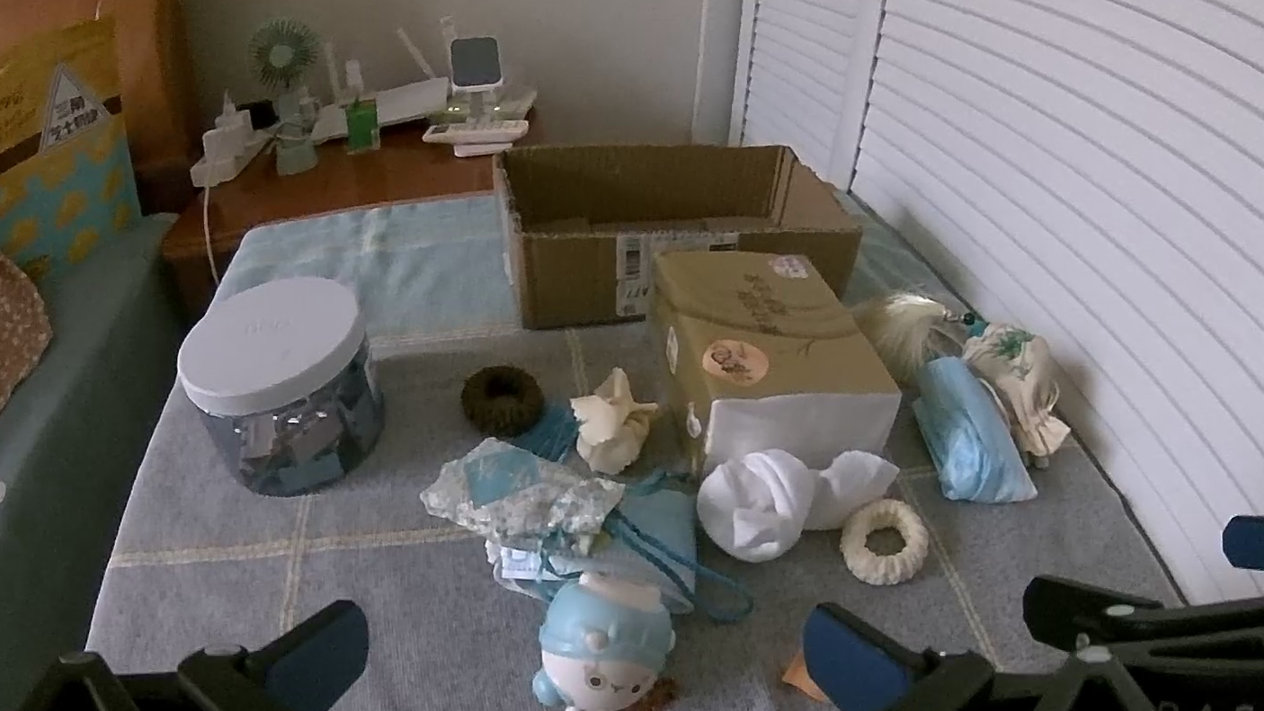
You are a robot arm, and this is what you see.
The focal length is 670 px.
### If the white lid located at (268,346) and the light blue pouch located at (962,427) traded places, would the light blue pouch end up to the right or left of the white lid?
left

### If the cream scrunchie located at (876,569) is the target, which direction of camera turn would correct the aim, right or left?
right

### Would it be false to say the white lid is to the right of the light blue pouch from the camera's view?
yes

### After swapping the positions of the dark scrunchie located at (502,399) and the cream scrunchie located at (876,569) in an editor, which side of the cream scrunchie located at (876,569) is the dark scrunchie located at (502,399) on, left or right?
right

